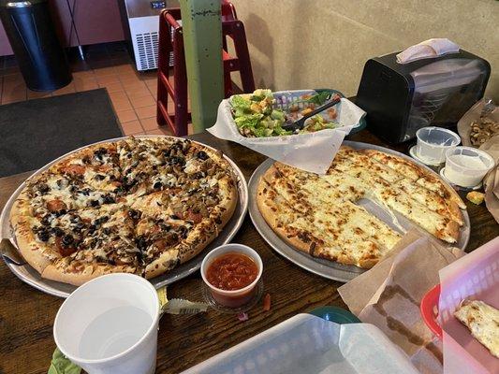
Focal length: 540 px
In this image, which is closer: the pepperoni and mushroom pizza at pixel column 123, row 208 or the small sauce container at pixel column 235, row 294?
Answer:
small sauce container
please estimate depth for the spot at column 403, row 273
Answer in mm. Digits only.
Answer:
696
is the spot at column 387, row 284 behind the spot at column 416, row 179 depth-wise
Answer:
No.
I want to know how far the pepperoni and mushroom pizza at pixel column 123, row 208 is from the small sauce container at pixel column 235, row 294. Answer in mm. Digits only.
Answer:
271
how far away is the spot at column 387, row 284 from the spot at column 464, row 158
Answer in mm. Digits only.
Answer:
344
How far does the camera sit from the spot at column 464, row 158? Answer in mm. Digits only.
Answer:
911
